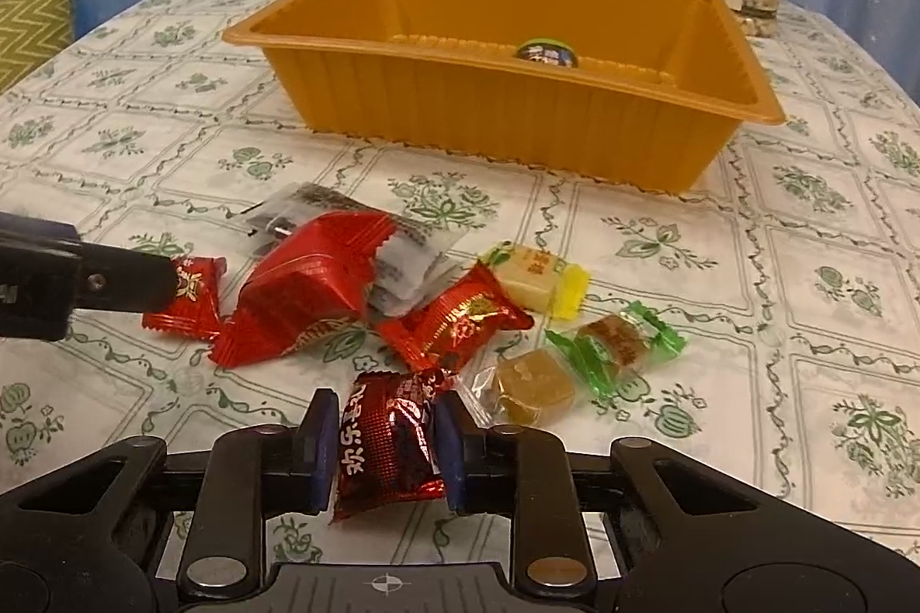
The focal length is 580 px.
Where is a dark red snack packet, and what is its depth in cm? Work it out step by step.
Position in the image: (303, 293)
Endpoints: (281, 242), (324, 338)
Apparent span = sqrt((324 - 281)^2 + (338 - 242)^2) = 105 px
Actual span ≈ 3.4 cm
Depth = focal length * actual span / apparent span = 580 * 3.4 / 105 = 18.8 cm
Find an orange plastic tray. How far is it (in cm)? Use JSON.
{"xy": [657, 119], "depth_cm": 22.8}
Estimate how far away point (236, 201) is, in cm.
27.0
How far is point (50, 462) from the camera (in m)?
0.164
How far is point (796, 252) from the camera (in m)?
0.226
